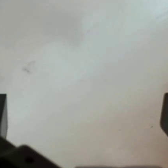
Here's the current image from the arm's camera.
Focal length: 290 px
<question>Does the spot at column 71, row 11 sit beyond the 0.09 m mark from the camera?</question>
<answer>yes</answer>
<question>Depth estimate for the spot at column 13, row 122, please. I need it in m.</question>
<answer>around 0.228 m</answer>
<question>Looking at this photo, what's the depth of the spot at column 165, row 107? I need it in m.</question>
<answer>around 0.167 m</answer>
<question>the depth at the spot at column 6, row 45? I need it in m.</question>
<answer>around 0.200 m</answer>
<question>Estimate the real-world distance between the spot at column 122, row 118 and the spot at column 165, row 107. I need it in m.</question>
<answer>around 0.098 m</answer>
